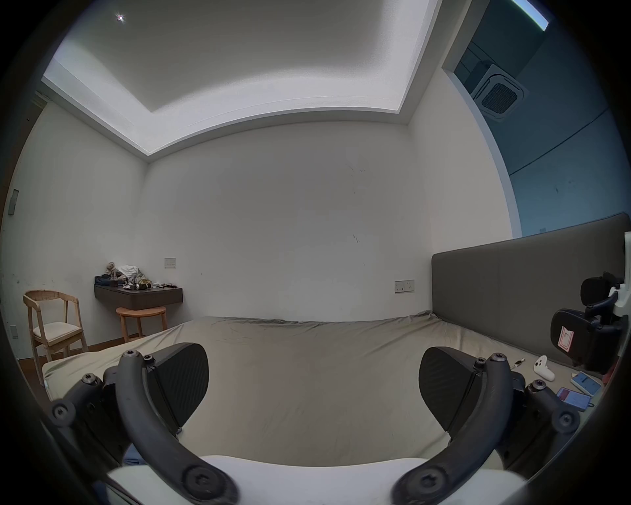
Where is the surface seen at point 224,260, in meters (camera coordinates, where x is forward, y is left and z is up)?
(1.511, 0.799, -0.065)

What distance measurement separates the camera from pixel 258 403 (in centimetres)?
44.7

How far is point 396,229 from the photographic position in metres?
1.448

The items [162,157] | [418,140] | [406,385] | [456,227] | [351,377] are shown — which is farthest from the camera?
[162,157]

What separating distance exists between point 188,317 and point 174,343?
2.744ft

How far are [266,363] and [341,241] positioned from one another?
1032 millimetres

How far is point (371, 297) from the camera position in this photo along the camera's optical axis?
1413 mm

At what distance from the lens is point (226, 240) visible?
1527 mm

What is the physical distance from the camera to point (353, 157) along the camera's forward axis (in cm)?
153.0

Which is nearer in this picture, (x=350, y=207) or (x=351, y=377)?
(x=351, y=377)

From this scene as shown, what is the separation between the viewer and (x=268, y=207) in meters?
1.531

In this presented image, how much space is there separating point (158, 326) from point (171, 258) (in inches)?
29.03

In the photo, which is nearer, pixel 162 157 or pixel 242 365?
pixel 242 365

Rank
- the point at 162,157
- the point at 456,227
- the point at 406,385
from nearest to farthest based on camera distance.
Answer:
the point at 406,385
the point at 456,227
the point at 162,157

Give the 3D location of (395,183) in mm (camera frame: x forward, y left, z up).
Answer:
(1485, -704, 620)

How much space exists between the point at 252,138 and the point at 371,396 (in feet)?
7.106

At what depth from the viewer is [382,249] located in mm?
1441

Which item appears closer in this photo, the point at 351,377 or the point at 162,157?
the point at 351,377

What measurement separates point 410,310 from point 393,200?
3.101ft

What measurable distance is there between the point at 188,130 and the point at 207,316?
211.0 cm

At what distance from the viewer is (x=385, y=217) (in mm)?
1463

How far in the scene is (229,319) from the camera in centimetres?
142.9

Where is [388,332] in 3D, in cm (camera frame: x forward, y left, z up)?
(107.3, -46.6, -50.4)
